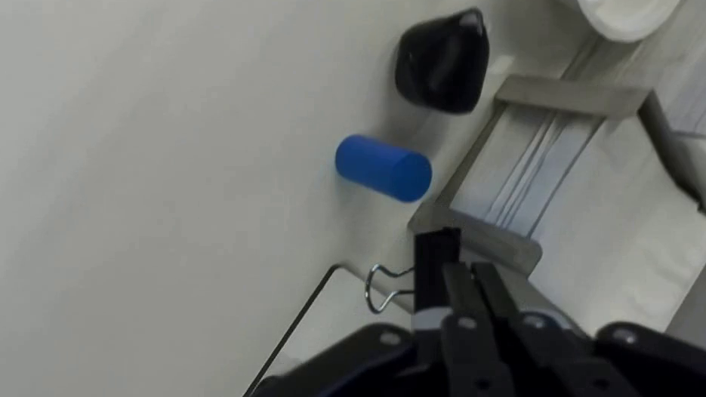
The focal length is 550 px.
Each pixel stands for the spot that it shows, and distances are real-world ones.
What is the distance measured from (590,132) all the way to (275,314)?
228 mm

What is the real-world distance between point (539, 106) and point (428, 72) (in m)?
0.102

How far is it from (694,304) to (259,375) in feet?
1.380

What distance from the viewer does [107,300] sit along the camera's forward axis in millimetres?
296

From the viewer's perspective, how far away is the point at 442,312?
143mm

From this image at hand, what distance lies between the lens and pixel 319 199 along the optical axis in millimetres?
351

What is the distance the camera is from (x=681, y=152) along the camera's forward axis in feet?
1.186

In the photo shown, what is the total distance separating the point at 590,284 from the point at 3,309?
13.20 inches

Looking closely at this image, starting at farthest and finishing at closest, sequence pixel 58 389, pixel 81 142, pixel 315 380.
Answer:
pixel 58 389, pixel 81 142, pixel 315 380

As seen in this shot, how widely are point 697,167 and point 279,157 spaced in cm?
27.9

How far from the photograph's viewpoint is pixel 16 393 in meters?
0.282

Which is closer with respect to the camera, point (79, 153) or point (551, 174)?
point (79, 153)

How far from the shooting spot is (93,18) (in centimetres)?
26.0

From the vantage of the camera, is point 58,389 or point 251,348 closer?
point 58,389

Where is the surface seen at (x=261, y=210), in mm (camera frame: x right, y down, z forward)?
(-54, 8, 331)

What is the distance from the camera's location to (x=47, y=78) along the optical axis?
0.842ft

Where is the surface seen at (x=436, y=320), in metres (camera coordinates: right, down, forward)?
(0.021, 0.031, 0.138)

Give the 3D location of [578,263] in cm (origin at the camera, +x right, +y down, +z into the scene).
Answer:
(14.3, 4.2, 34.6)

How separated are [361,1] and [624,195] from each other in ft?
0.686

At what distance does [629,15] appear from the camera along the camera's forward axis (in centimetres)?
41.7

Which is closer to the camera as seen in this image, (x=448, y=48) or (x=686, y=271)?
(x=448, y=48)

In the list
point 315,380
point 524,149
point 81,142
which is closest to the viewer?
point 315,380

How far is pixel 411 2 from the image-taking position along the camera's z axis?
34.8cm
